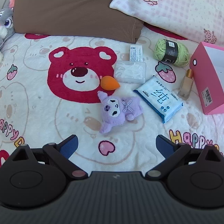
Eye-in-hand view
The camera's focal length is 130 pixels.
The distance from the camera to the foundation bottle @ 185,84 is 327 mm.
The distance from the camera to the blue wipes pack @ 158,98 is 322 mm.
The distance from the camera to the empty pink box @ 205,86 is 294 mm.
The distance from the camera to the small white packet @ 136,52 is 372 mm.
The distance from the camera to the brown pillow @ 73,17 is 362 mm.
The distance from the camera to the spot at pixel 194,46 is 397 mm.
